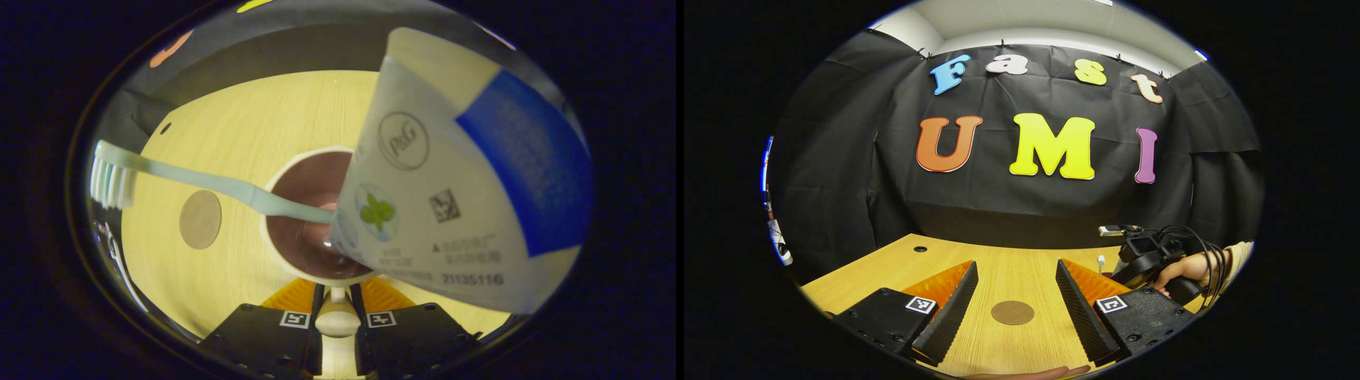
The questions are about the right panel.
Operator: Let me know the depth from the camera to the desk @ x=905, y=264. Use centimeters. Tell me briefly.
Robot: Measured from the camera, the desk @ x=905, y=264 is 37.7 cm away.
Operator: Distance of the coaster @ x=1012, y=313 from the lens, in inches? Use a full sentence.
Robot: In this image, the depth of the coaster @ x=1012, y=313 is roughly 11.0 in.
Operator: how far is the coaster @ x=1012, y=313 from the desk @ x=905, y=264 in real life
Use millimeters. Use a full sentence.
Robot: The coaster @ x=1012, y=313 lies at a distance from the desk @ x=905, y=264 of about 344 mm.
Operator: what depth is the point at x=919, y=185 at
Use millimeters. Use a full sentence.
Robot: The camera is separated from the point at x=919, y=185 by 597 mm.
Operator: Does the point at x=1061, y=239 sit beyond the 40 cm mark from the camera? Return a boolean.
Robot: true
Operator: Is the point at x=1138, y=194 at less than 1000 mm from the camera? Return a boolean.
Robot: true
